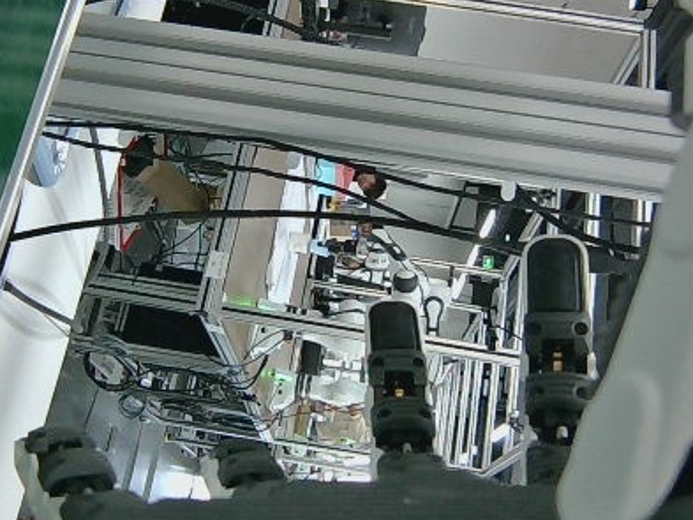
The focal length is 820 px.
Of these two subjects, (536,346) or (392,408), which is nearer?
(536,346)

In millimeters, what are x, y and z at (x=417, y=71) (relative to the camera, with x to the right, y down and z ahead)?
(42, -114, 493)

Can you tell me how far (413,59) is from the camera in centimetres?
49.9

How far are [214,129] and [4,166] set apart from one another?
20.2 centimetres

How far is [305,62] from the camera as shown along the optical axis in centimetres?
49.8

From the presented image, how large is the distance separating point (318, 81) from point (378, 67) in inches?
1.47

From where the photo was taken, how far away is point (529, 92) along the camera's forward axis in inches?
19.35

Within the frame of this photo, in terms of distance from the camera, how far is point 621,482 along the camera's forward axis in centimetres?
9.8

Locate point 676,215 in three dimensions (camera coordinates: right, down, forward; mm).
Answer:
(41, -6, 103)

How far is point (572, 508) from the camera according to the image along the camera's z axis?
0.343ft

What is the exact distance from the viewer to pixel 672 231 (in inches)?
4.06

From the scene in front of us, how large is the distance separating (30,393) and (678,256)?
1.10 m

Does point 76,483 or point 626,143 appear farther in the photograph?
point 626,143

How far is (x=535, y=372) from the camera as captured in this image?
0.23m

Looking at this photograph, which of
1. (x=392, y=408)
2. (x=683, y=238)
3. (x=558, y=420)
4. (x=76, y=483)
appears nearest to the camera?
(x=683, y=238)

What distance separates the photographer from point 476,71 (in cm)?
49.5

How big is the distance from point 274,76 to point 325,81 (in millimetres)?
31

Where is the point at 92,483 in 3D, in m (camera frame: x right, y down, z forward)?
(-0.060, 0.053, 0.193)

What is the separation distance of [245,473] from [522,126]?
0.31m

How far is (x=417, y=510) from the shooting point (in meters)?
0.11

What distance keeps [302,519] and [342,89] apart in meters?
0.41

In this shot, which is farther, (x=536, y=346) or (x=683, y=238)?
(x=536, y=346)

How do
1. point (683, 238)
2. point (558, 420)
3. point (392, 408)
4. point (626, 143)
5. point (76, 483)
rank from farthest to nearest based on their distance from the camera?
point (626, 143)
point (392, 408)
point (558, 420)
point (76, 483)
point (683, 238)
